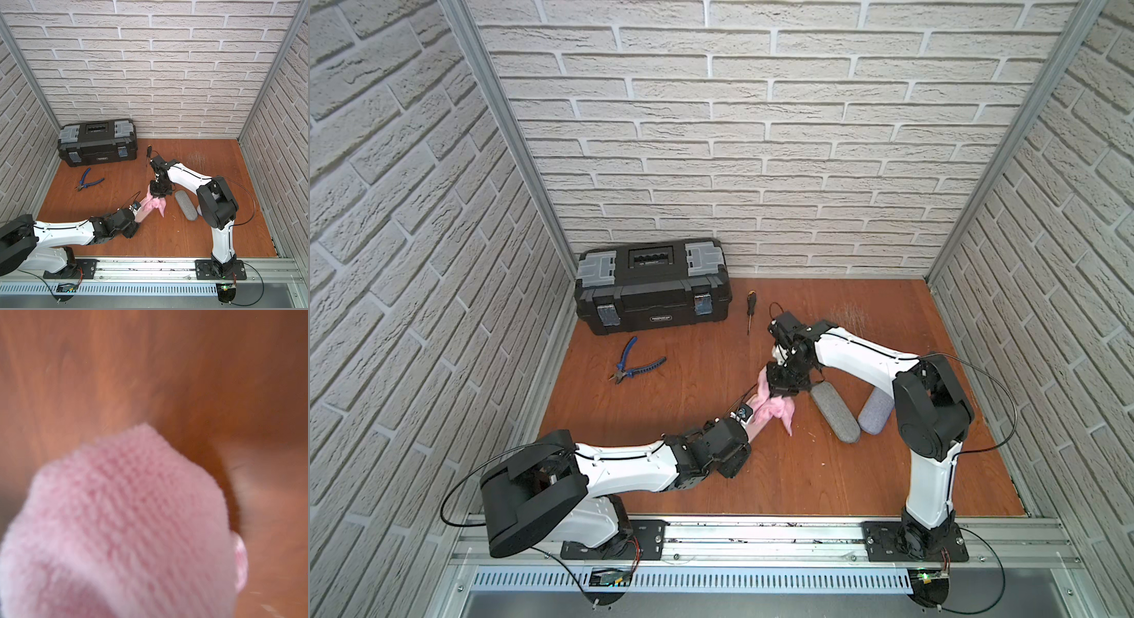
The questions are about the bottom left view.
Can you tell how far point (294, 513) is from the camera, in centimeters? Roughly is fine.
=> 10 cm
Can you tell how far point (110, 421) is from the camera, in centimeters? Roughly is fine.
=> 12 cm
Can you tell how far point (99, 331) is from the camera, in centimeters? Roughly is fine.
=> 9 cm
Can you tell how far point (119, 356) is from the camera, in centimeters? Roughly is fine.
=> 10 cm
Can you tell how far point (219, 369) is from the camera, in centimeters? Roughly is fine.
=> 8 cm
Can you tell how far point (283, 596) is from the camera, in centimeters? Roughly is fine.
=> 13 cm
